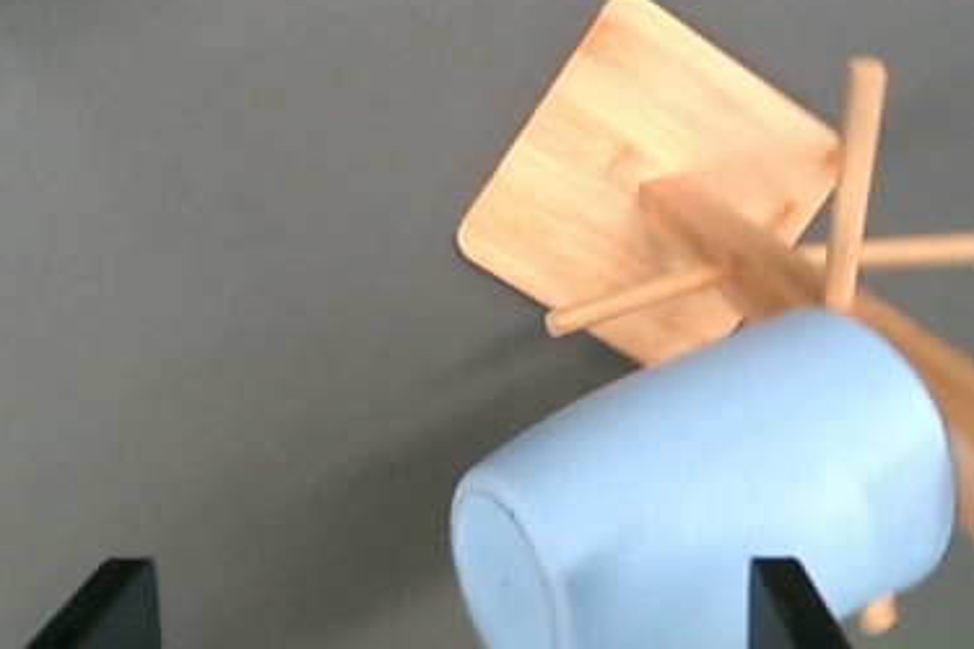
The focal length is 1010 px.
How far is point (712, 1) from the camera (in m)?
0.51
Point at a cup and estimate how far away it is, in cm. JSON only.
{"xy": [707, 504], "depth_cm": 21.3}
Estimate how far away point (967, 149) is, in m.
0.54
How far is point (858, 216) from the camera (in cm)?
29.7
